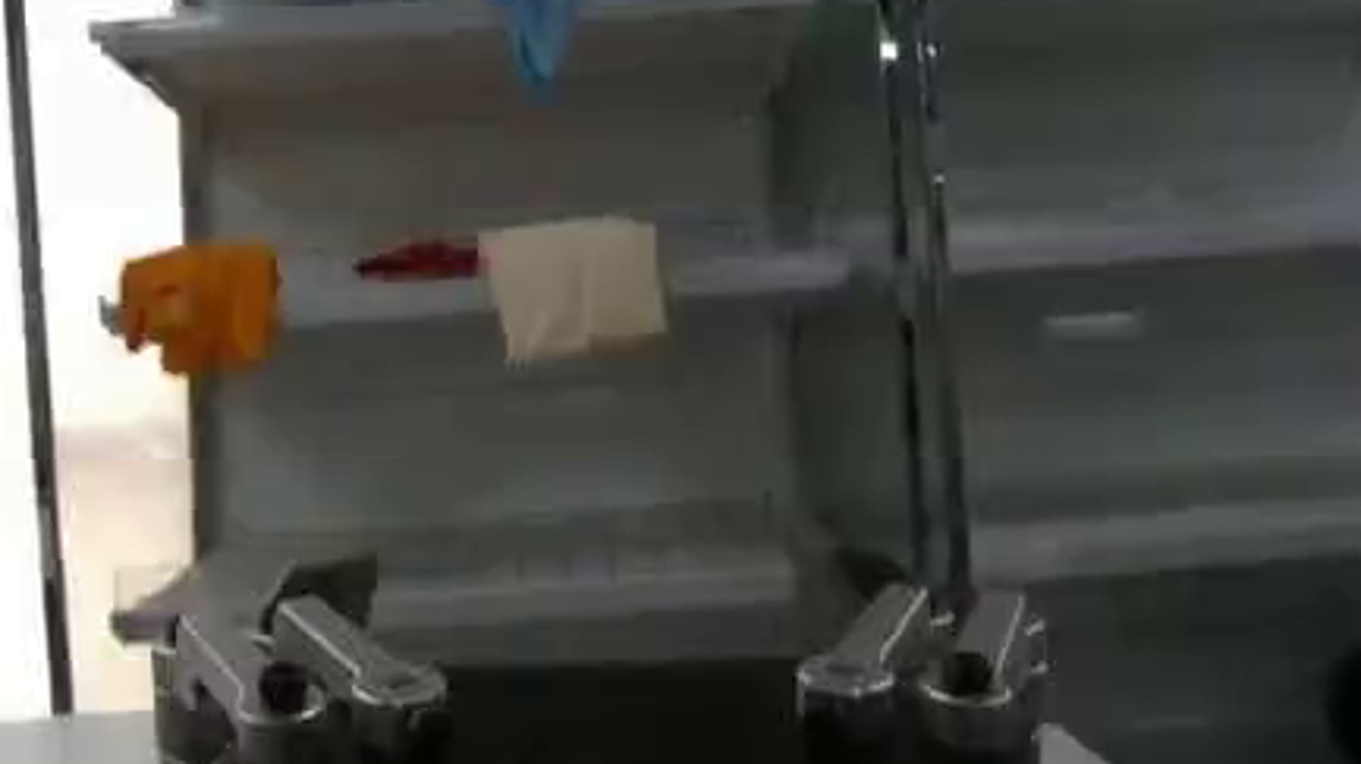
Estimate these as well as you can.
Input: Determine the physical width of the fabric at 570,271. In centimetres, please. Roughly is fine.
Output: approx. 19 centimetres
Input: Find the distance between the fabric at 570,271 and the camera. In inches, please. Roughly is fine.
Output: approx. 48 inches
